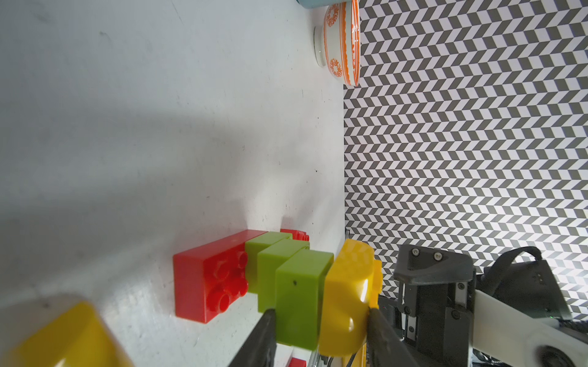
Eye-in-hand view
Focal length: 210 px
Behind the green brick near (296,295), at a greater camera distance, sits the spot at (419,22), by 16.6 inches.
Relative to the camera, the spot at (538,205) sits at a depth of 20.5 inches.
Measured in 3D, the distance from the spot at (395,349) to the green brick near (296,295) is 1.6 inches.
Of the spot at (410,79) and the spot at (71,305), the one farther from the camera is the spot at (410,79).
